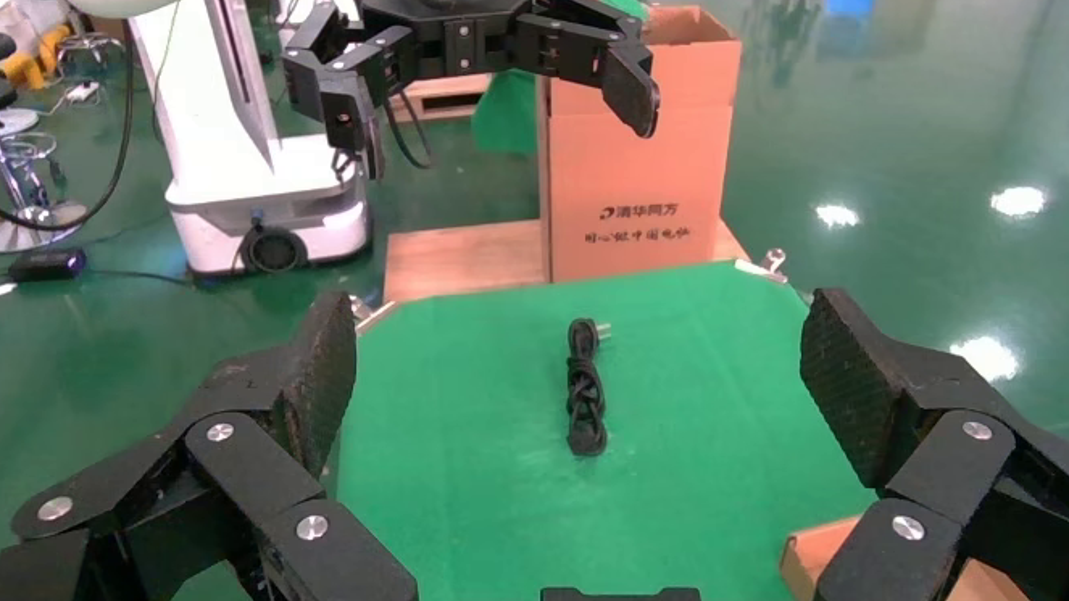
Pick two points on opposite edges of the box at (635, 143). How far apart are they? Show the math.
Actual size: about 37.6 cm
Endpoints: (541, 145), (728, 142)
Apparent size = sqrt((728 - 541)^2 + (145 - 142)^2) = 187 px
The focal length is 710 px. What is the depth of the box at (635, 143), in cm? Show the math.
Distance = focal length * actual size / apparent size = 710 * 37.6 / 187 = 142.8 cm
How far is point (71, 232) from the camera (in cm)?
229.0
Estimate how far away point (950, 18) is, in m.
3.531
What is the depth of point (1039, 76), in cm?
285.7
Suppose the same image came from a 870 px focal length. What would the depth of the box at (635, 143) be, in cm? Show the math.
Distance = focal length * actual size / apparent size = 870 * 37.6 / 187 = 174.9 cm
